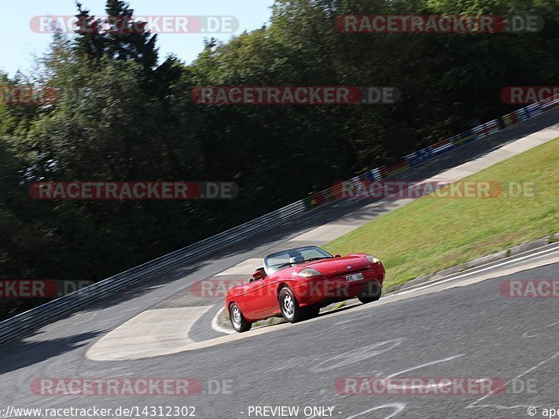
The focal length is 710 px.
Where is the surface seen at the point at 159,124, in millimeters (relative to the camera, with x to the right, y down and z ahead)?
(-7539, -5358, 45002)

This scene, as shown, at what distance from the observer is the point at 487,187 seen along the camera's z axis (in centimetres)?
2585

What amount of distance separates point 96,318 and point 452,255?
1443 cm

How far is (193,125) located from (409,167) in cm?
1411

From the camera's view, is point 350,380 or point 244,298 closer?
point 350,380

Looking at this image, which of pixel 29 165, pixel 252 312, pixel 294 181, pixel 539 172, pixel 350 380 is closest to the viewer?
pixel 350 380

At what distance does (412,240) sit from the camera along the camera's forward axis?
21.2 metres

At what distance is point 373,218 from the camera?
106 feet

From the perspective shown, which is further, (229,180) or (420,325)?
(229,180)

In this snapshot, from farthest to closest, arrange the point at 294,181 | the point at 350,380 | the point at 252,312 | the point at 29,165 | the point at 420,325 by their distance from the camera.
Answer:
the point at 294,181
the point at 29,165
the point at 252,312
the point at 420,325
the point at 350,380

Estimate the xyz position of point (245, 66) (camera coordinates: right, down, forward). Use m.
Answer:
(-2.38, -10.07, 50.11)

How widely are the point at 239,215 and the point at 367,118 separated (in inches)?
618

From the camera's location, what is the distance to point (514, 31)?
5664 cm

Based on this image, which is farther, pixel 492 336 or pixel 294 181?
pixel 294 181

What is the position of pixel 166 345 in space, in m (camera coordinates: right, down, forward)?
(-2.57, 3.09, 16.20)

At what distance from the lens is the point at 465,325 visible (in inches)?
343

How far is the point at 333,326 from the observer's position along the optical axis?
10.8 m

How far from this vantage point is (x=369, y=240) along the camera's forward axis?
2500 cm

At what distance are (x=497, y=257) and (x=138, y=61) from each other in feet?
122

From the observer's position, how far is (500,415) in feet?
18.3

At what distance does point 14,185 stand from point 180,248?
33.7 feet

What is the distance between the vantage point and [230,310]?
50.6 ft

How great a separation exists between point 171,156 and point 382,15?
66.2ft
